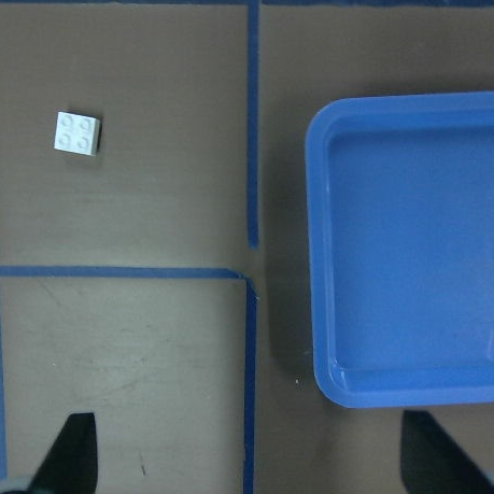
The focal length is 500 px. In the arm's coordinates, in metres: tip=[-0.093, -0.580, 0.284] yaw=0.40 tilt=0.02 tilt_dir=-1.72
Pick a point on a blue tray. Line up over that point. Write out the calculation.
Blue tray: at (431, 187)
Going straight down, the gripper lands at: (229, 259)
Offset right in the image ≈ 0.180 m
Offset up in the image ≈ 0.064 m
Image right, in the arm's axes = (cos(yaw), sin(yaw)) = (cos(0.40), sin(0.40)) = (0.921, 0.389)
Image up, in the arm's axes = (-sin(yaw), cos(yaw)) = (-0.389, 0.921)
Move = offset right × image right + offset up × image up = 0.180 × (0.921, 0.389) + 0.064 × (-0.389, 0.921) = (0.141, 0.129) m
New position = tip + move = (-0.093, -0.580) + (0.141, 0.129) = (0.048, -0.451) m
Length of the move = √(0.141² + 0.129²) = 0.191 m
Lined up to begin with (within 0.02 m)? 0.191 ≥ 0.02, so no
